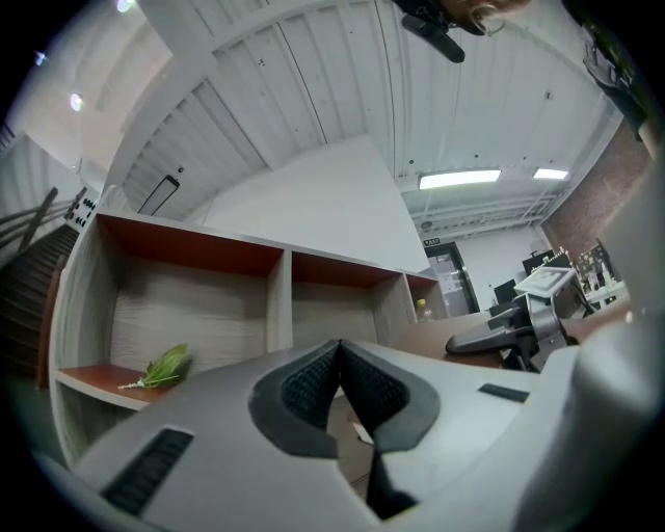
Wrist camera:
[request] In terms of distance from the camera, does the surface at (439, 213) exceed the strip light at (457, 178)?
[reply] Yes
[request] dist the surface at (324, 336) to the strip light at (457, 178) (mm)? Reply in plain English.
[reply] That's roughly 2051 mm.
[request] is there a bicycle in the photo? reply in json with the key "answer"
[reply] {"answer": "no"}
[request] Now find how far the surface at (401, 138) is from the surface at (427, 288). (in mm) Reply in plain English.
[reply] approx 1722 mm
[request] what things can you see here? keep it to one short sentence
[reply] a shelf unit with a green leafy thing on it, a small bottle, some screens, ceiling lights and a gripper.
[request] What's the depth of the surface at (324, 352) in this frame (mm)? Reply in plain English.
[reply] 90 mm from the camera.
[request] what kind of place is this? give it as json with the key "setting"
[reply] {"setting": "indoor room with a white ceiling"}
